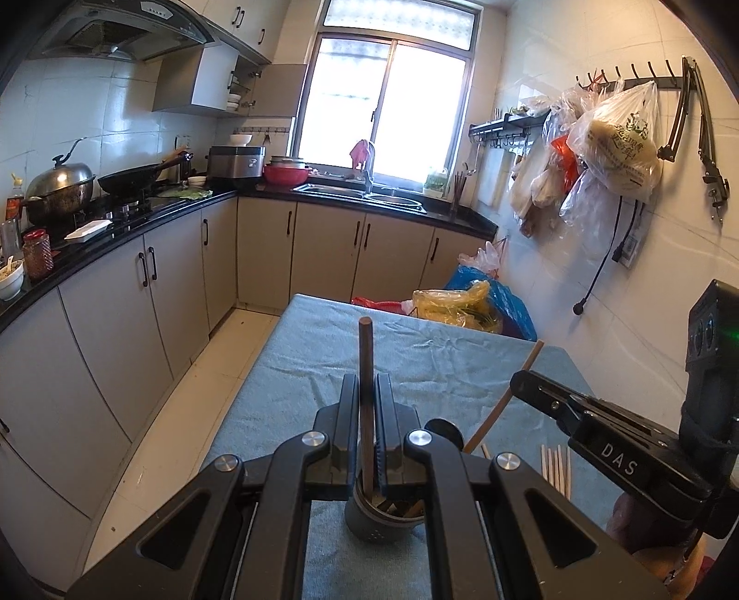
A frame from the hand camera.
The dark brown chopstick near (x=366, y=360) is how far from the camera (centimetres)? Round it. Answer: The dark brown chopstick near (x=366, y=360) sits about 11cm away.
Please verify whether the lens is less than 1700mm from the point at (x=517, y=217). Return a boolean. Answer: True
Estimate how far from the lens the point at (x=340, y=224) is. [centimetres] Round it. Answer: Approximately 144cm.
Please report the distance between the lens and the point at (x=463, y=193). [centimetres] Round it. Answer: 176cm.
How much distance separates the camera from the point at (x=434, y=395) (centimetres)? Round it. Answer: Looks like 42cm.
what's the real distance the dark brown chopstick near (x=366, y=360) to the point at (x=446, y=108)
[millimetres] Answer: They're about 2149mm apart.
